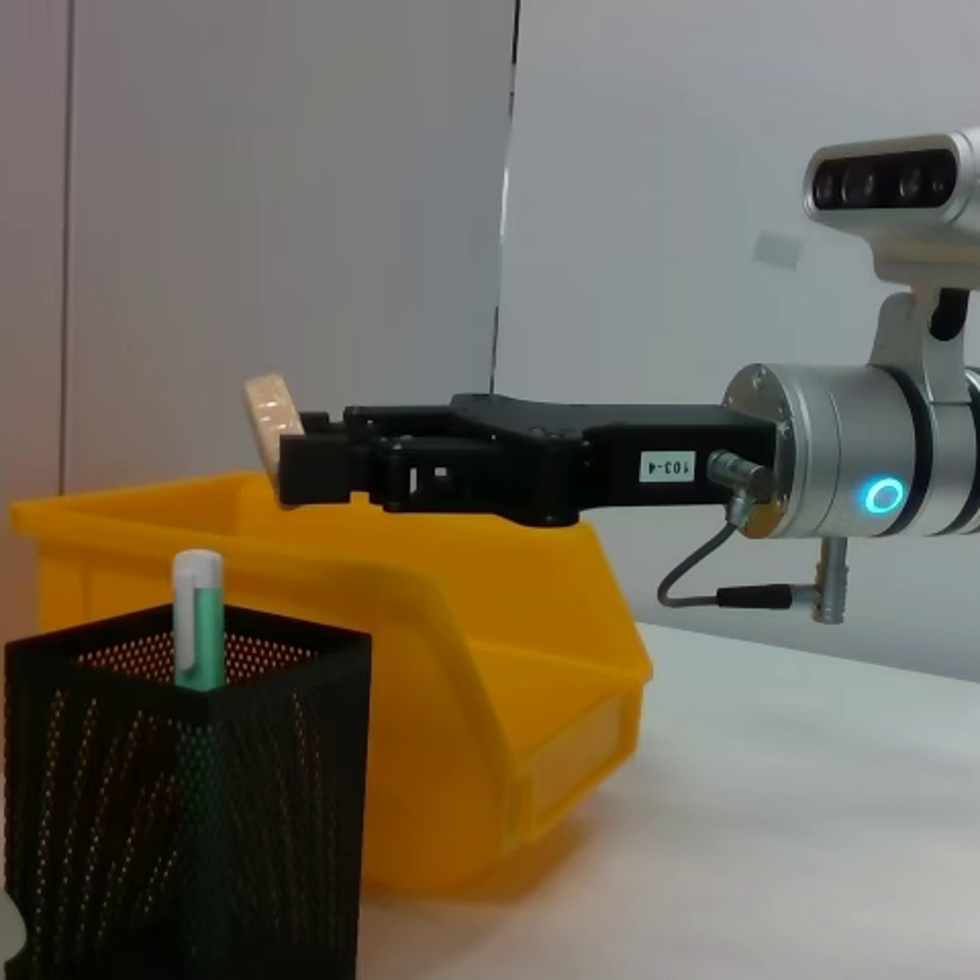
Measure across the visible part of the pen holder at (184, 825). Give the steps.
Actual size ≈ 9.7 cm
Edge pixels: (7, 793), (364, 793)
Size in pixels = 364 − 7 = 357 px
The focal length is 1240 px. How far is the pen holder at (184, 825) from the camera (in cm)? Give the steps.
Distance = focal length × actual size ÷ size in pixels = 1240 × 9.7 ÷ 357 = 33.7 cm
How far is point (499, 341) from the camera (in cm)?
89.9
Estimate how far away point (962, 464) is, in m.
0.375
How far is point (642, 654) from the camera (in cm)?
53.3
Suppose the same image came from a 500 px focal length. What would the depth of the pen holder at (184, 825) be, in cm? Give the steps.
Distance = focal length × actual size ÷ size in pixels = 500 × 9.7 ÷ 357 = 13.6 cm
